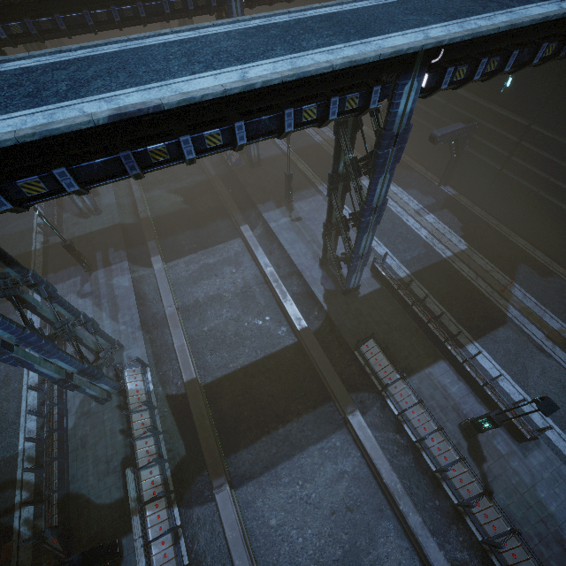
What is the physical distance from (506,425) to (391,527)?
21.8 ft

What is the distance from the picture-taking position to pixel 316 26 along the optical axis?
800cm

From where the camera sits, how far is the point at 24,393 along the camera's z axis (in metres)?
14.3

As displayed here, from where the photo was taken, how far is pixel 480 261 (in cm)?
1817

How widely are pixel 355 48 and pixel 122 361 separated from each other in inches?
649

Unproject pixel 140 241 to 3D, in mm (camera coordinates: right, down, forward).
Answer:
(-10882, -3133, 21562)

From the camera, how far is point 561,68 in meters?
14.4

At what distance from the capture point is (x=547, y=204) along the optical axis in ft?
56.0

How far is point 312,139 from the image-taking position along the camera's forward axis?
27703mm

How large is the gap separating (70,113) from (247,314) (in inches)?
536

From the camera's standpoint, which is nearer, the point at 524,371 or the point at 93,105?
the point at 93,105

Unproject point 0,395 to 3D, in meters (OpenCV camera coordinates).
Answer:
(-14.25, 5.69, 14.27)

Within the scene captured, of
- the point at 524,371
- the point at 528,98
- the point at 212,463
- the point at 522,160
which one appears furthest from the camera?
the point at 522,160

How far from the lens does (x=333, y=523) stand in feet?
38.7

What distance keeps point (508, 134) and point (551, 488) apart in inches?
742

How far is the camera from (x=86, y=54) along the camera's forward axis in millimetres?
7246

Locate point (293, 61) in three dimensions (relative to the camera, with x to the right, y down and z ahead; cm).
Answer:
(23, -503, 643)

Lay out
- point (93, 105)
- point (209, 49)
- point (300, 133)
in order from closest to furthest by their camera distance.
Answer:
point (93, 105), point (209, 49), point (300, 133)

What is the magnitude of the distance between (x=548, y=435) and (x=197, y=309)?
61.5 ft

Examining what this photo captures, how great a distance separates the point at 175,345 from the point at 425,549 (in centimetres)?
1420

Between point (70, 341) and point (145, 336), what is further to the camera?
point (145, 336)

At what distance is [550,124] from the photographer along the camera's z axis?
619 inches

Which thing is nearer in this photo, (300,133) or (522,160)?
(522,160)
